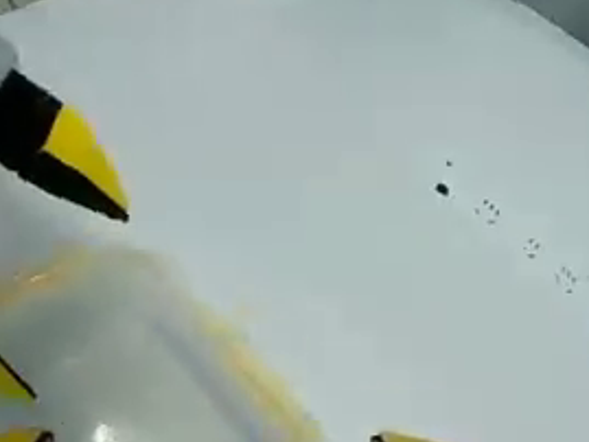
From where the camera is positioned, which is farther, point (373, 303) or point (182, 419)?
point (373, 303)

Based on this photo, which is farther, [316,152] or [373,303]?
[316,152]

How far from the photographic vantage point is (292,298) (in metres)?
0.267

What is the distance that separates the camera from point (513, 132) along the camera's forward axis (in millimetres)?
425

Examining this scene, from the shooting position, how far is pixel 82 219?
27.3 cm

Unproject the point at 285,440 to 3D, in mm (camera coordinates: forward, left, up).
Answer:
(215, 1, -111)

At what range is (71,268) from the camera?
0.823ft

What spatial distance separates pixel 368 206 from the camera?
323 millimetres

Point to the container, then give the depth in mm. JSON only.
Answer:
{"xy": [169, 410], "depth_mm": 213}

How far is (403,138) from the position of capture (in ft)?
1.248

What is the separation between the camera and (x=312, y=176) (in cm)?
33.2

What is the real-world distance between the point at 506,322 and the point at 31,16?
0.562 meters

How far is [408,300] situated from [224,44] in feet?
0.996

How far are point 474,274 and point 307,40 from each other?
297 mm

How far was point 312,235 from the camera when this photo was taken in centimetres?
29.8

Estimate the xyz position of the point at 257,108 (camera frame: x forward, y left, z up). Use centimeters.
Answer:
(37.3, 2.9, 9.3)

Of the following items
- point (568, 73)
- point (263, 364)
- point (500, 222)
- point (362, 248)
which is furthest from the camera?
point (568, 73)

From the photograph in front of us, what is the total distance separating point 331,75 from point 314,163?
128mm
